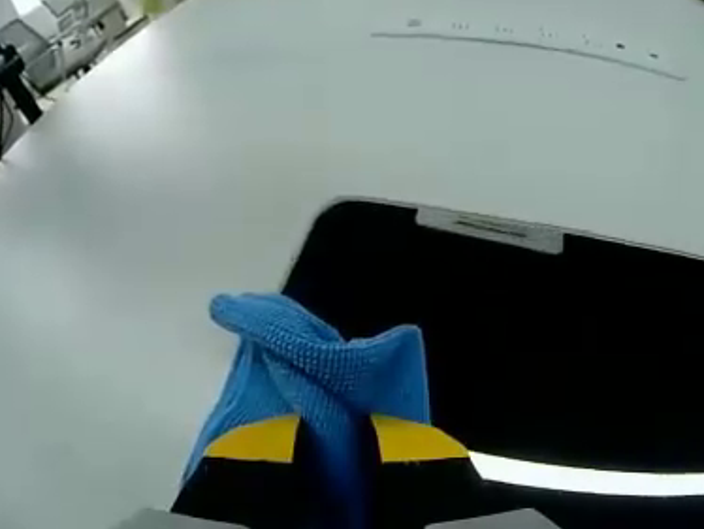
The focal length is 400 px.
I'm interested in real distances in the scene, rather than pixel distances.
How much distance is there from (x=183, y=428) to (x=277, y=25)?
405 millimetres

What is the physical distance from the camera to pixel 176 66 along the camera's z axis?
36.4cm

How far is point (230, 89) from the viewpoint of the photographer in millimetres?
299

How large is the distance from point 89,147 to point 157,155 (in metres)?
0.11

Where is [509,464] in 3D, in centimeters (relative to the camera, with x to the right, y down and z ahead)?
(5.5, 6.8, 11.6)

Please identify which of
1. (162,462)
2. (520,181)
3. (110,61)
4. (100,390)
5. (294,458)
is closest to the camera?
(294,458)

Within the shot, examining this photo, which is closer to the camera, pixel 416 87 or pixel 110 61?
pixel 416 87

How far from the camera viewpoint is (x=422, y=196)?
0.640ft

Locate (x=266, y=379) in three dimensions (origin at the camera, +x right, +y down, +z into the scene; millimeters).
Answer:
(-27, 37, 121)

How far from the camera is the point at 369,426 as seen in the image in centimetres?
10.9

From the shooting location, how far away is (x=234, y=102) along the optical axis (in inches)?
11.17

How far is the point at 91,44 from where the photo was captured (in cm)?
209.5

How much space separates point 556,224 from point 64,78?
108.26 inches

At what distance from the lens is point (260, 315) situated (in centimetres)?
11.9

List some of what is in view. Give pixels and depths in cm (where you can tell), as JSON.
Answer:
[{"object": "dark mirror", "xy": [576, 364]}, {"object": "blue cleaning cloth", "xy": [322, 384], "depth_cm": 11.2}]

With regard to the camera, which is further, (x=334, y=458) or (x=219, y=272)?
(x=219, y=272)

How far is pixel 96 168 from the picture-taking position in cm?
27.3

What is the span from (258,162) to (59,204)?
18.4 cm
